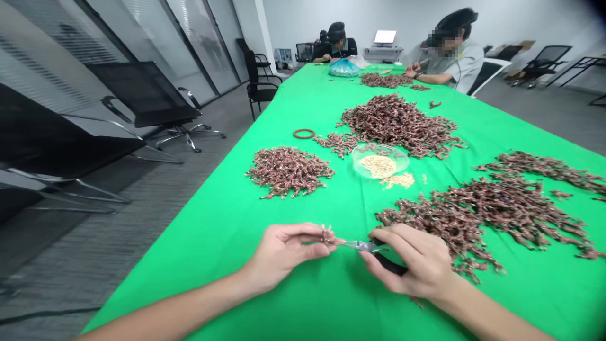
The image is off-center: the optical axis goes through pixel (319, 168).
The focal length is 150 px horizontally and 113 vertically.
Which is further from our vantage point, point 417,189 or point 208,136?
point 208,136

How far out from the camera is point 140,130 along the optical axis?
1.27m

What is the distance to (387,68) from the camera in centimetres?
140.4

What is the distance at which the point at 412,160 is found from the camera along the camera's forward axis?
1.520 ft

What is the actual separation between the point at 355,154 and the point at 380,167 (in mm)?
101

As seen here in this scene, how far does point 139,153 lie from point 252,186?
2.04 meters

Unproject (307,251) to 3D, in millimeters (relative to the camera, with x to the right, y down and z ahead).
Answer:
(-15, 136, 186)

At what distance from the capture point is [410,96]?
93.9cm

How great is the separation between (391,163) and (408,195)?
115mm

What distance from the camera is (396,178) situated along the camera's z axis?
1.303ft

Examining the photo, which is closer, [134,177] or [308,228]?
[308,228]

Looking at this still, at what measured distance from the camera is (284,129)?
58.6 centimetres

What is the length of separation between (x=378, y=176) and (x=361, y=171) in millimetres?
48

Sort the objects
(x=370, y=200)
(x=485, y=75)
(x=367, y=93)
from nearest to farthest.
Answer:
(x=370, y=200), (x=367, y=93), (x=485, y=75)

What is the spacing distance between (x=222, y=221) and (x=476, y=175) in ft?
2.11

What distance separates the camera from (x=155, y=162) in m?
1.50

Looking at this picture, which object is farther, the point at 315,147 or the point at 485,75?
the point at 485,75

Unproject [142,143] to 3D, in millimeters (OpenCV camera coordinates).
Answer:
(-1368, -270, 1153)

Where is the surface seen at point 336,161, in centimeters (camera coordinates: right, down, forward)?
(5.0, -3.4, 44.4)

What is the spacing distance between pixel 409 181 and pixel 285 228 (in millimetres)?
344

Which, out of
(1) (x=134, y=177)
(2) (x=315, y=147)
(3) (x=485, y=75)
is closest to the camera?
(2) (x=315, y=147)

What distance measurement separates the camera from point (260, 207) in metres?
0.32

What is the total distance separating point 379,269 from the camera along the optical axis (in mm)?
175
